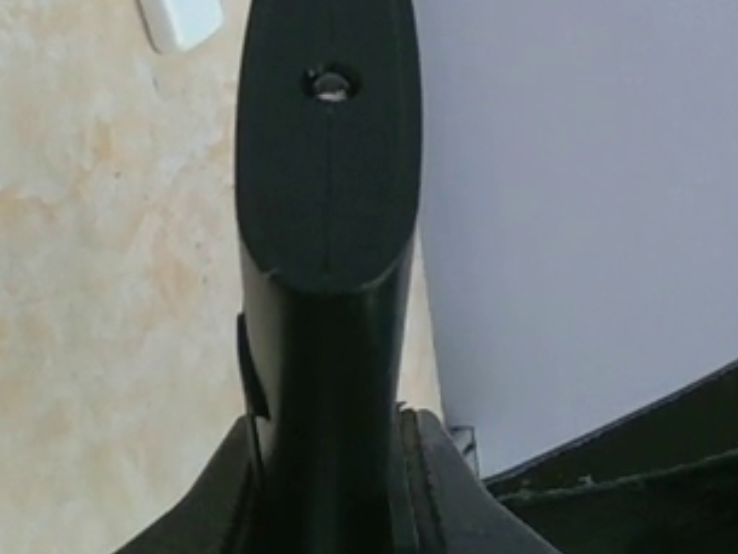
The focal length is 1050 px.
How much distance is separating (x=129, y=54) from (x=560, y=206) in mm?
482

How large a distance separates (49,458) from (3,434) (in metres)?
0.028

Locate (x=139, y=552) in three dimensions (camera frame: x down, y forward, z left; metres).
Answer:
(0.025, 0.095, 0.021)

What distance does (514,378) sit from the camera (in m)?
0.922

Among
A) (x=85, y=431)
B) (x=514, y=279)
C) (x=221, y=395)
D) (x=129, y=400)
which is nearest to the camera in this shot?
(x=85, y=431)

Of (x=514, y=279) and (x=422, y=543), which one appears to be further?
(x=514, y=279)

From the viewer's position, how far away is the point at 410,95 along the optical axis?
0.084 meters

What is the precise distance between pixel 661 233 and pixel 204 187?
45.2 cm

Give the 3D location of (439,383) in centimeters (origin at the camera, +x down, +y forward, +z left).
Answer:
(9.0, 87.9, -5.8)

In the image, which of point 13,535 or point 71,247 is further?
point 71,247

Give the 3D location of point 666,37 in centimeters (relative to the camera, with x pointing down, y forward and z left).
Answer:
(-18.8, 83.0, -23.3)

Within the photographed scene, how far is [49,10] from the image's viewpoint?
0.431 meters

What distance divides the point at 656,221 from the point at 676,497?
0.693 m

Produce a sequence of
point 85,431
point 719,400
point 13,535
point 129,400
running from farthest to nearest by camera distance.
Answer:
point 129,400 > point 85,431 > point 13,535 > point 719,400

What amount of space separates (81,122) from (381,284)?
1.282 feet

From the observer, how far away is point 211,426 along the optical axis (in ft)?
1.728

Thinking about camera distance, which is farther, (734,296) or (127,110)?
(734,296)

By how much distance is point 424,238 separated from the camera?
92.5cm

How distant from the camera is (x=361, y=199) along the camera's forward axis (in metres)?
0.081

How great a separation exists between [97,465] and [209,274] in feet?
0.432

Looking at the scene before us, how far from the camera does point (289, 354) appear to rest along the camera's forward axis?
85mm

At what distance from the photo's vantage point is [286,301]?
0.080 meters

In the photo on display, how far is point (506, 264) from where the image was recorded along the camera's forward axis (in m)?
0.906
